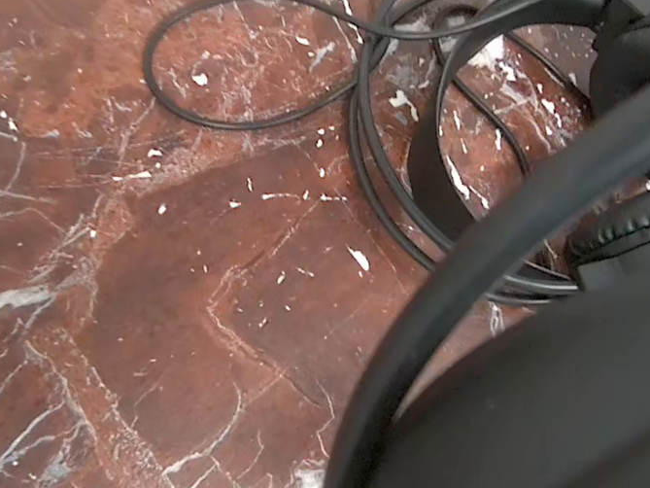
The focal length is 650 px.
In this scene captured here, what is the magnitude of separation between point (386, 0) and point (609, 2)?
12.3 centimetres

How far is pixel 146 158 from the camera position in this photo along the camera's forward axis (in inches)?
11.95

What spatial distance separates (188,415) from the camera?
287mm

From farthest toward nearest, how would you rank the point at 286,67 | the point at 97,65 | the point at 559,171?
the point at 286,67 → the point at 97,65 → the point at 559,171

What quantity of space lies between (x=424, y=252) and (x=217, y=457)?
0.134 metres

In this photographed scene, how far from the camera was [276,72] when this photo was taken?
333 mm

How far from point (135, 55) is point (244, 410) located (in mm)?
163

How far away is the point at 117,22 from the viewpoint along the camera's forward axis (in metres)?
0.311

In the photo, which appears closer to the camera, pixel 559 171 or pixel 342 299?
pixel 559 171

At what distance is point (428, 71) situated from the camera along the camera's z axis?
0.363m

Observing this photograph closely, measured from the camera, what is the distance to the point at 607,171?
63 millimetres

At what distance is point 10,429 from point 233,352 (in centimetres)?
9.2

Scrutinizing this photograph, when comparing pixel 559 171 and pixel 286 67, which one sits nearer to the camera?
pixel 559 171

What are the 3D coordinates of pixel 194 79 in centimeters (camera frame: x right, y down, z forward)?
(-6.3, -7.6, 31.8)

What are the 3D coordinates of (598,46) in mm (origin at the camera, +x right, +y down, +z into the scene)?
(158, -107, 365)

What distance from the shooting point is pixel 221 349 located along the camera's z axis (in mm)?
297

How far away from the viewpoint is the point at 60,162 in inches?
11.45

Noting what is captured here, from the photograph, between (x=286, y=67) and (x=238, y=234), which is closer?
(x=238, y=234)

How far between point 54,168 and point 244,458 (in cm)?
14.4

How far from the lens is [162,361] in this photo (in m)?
0.289

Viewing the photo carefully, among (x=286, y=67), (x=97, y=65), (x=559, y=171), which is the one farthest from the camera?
(x=286, y=67)

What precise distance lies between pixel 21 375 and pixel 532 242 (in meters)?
0.253

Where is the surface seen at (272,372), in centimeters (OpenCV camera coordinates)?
(-2.3, 5.3, 30.2)
